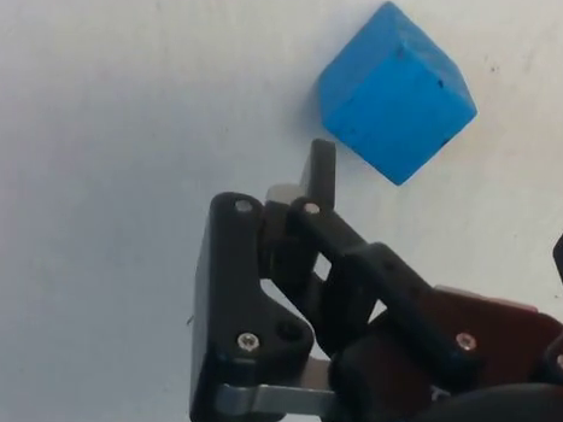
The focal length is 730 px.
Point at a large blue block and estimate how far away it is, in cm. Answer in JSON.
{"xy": [396, 92], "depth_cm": 31.7}
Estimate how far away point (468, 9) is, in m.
0.346
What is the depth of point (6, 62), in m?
0.351
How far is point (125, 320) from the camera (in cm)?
45.7
